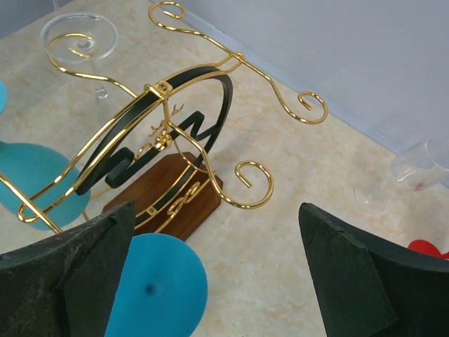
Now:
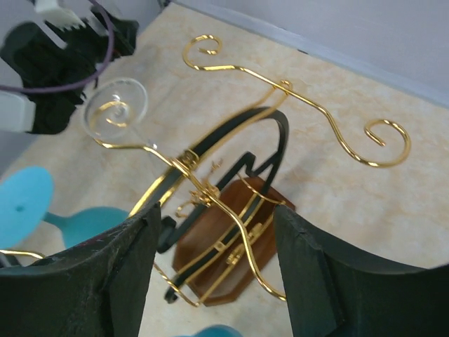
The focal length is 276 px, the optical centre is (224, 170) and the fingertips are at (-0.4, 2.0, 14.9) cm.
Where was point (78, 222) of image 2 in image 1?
[17, 152]
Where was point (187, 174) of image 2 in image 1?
[163, 99]
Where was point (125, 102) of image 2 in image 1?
[91, 37]
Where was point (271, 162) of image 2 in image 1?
[211, 133]
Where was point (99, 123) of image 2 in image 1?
[59, 47]
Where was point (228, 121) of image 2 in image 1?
[193, 69]
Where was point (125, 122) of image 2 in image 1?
[88, 54]
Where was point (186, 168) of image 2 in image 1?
[162, 94]
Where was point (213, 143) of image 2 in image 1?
[184, 82]
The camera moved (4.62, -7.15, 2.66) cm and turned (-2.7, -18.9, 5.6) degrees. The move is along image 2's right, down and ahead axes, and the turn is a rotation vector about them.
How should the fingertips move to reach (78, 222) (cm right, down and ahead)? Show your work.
Same point in image 1: (17, 152)
Lens distortion: small
Without the rotation = (17, 152) rotated by (2.7, 18.9, -5.6) degrees = (133, 156)
Disparity in y = 156 − 222 = -66 px
Pixels from centre = 156 − 170 = -14 px
Depth = (focal length × move down − pixels from centre × move ahead) ÷ disparity = (276 × (-7.15) − (-14) × 2.66) ÷ (-66) = (-1973.4 − (-37.24)) ÷ (-66) = -1936.16 ÷ (-66) = 29.3 cm
Right of the camera ≈ -15.7 cm
Down from the camera ≈ 5.6 cm
From the fingertips = (right, down, depth) − fingertips = (-15.7, 5.6, 29.3) − (-0.4, 2.0, 14.9) = (-15.3, 3.6, 14.4) cm
Between the fingers? no
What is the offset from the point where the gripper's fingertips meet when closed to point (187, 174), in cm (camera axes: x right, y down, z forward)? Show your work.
Same point in image 1: (163, 99)
Lens distortion: small
Without the rotation = (163, 99) rotated by (2.7, 18.9, -5.6) degrees = (248, 88)
Disparity in y = 88 − 174 = -86 px
Pixels from centre = 88 − 170 = -82 px
Depth = (focal length × move down − pixels from centre × move ahead) ÷ disparity = (276 × (-7.15) − (-82) × 2.66) ÷ (-86) = (-1973.4 − (-218.12)) ÷ (-86) = -1755.28 ÷ (-86) = 20.4 cm
Right of the camera = (x − centre x) × depth ÷ focal length = (187 − 224) × 20.4 ÷ 276 = -2.7 cm
Down from the camera = (y − centre y) × depth ÷ focal length = (174 − 170) × 20.4 ÷ 276 = 0.3 cm
From the fingertips = (right, down, depth) − fingertips = (-2.7, 0.3, 20.4) − (-0.4, 2.0, 14.9) = (-2.3, -1.7, 5.5) cm
Between the fingers? no
